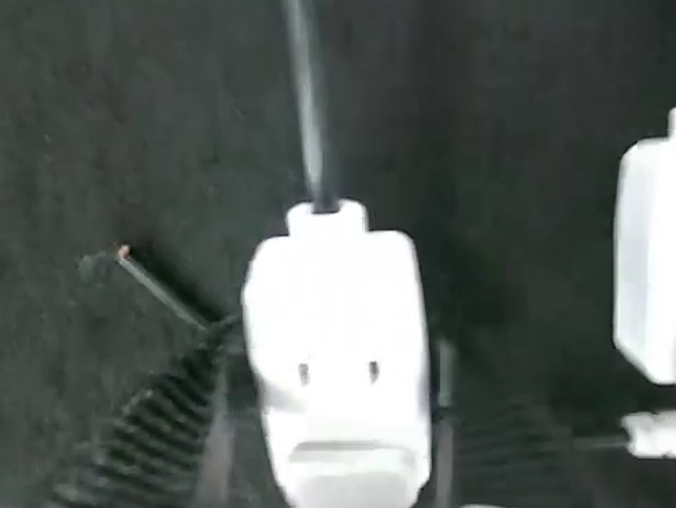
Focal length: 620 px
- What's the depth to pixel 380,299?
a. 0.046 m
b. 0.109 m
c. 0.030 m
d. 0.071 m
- b.
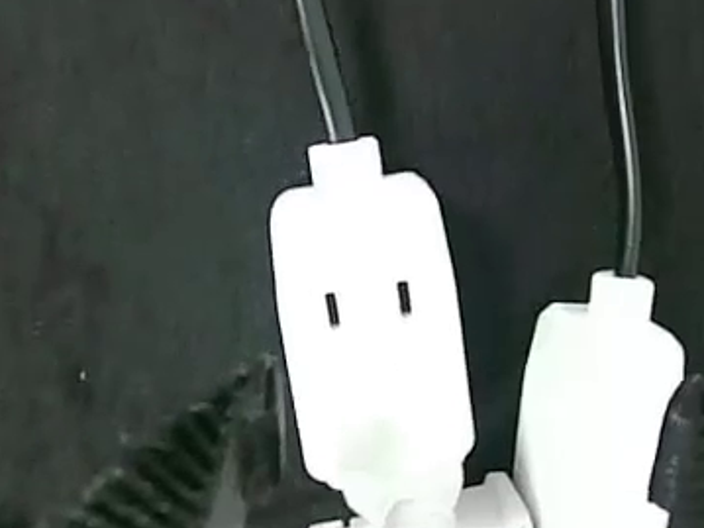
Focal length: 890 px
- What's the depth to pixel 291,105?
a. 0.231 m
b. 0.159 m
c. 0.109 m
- b.
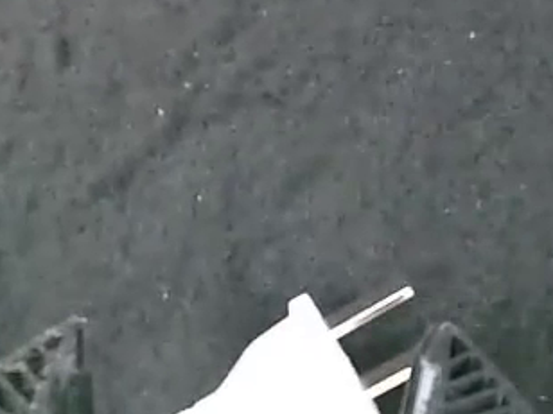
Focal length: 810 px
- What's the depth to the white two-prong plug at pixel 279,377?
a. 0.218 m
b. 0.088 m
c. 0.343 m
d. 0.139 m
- d.
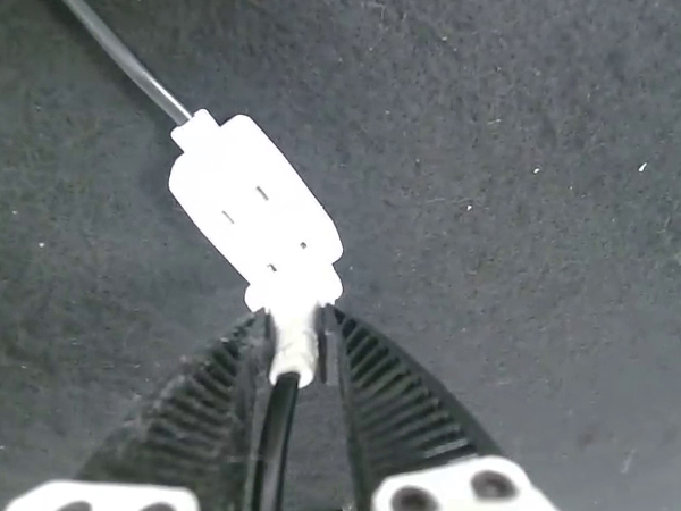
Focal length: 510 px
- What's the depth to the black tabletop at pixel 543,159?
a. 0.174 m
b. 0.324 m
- a.
